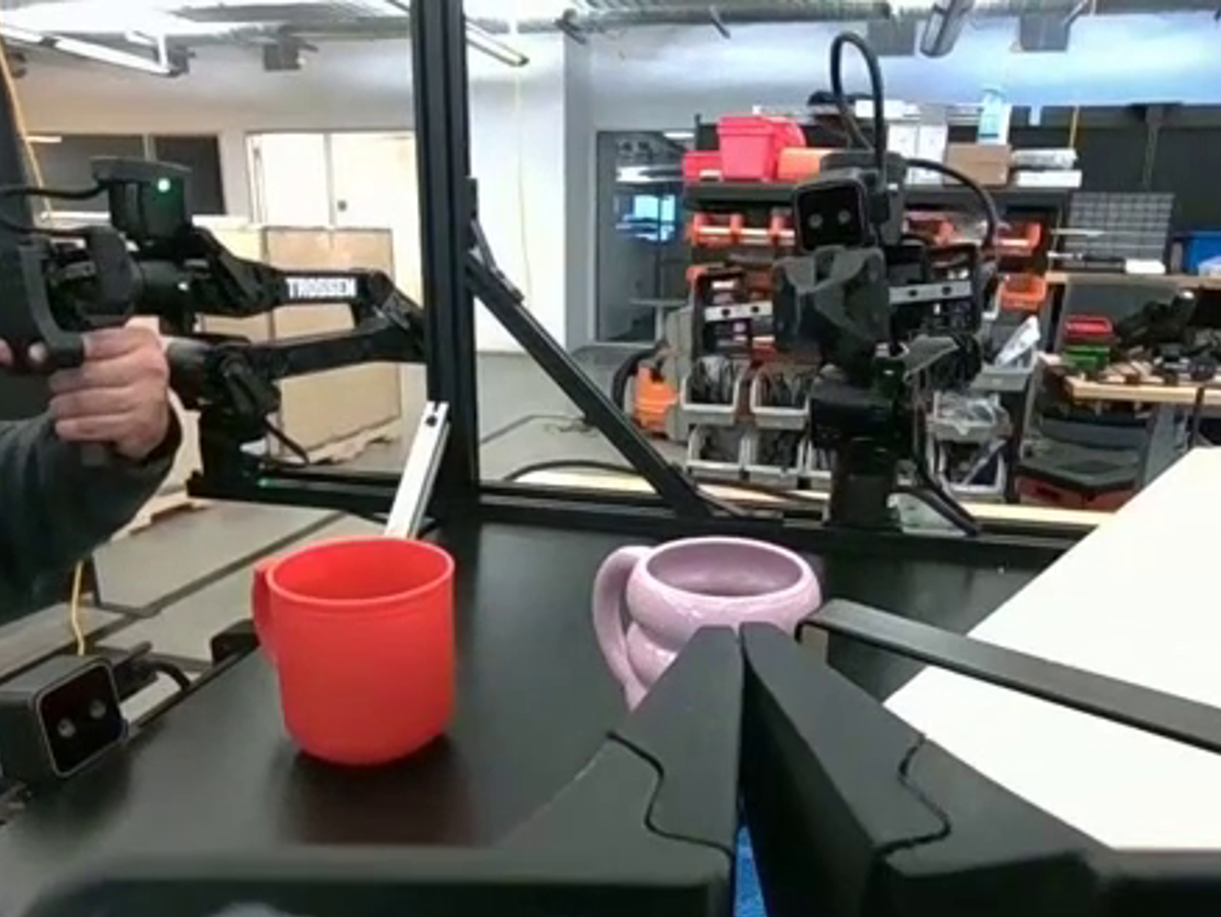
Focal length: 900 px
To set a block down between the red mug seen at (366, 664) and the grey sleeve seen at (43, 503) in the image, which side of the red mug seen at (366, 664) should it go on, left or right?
Left.
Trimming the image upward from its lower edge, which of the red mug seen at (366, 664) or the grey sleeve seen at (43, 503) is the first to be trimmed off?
The red mug.
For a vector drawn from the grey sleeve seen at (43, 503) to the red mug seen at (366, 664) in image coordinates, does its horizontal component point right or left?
Right.
